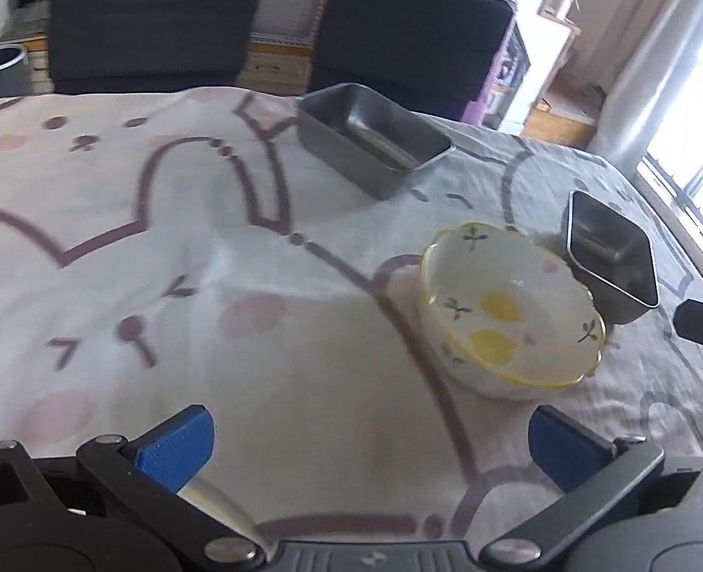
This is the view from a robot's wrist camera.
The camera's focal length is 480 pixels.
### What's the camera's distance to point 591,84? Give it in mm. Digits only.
2658

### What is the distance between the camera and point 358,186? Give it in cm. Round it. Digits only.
43

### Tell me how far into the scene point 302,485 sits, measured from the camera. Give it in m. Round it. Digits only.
0.25

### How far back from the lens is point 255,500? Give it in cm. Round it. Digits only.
23

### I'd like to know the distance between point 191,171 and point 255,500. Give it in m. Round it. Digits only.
0.28

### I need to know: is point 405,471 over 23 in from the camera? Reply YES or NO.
NO

